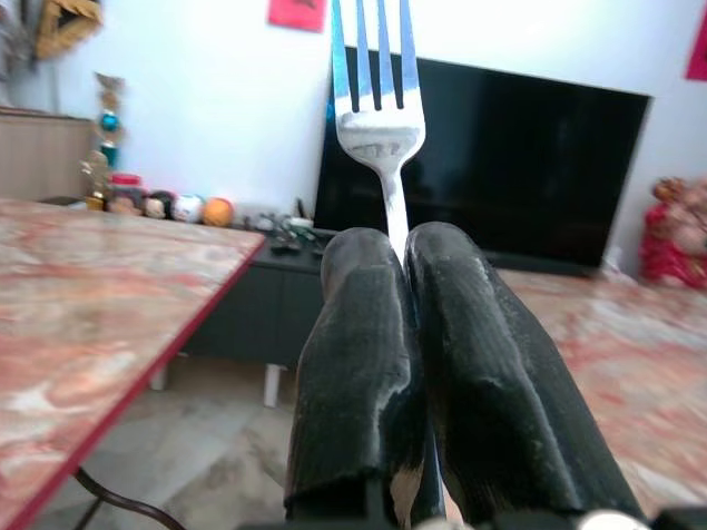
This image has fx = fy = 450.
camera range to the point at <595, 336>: 26.7 inches
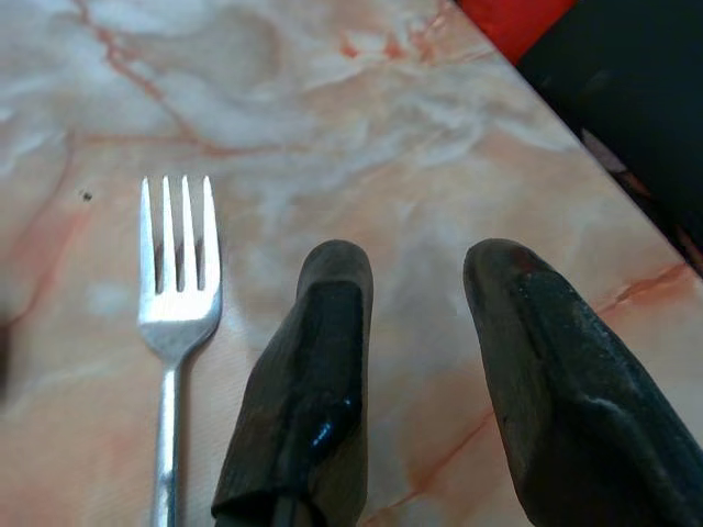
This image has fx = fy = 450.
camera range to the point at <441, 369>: 5.2 inches
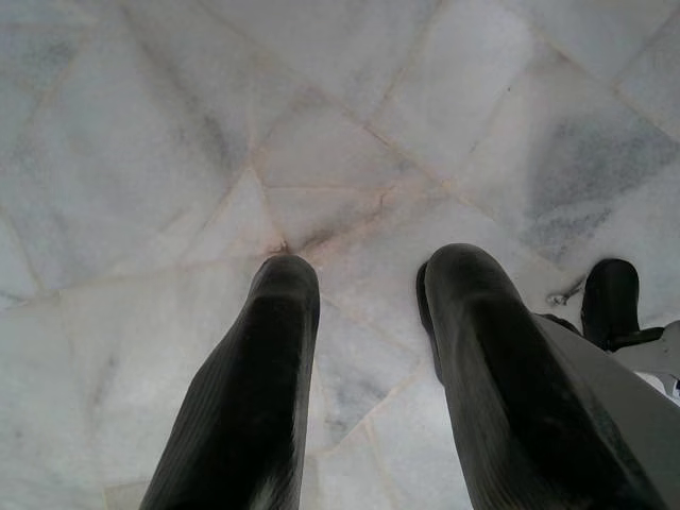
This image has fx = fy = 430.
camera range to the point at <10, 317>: 27.0 inches
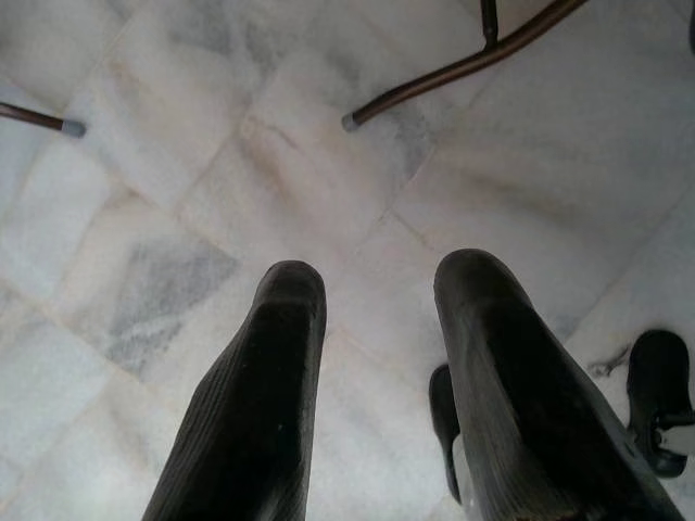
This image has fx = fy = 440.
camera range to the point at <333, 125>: 27.2 inches
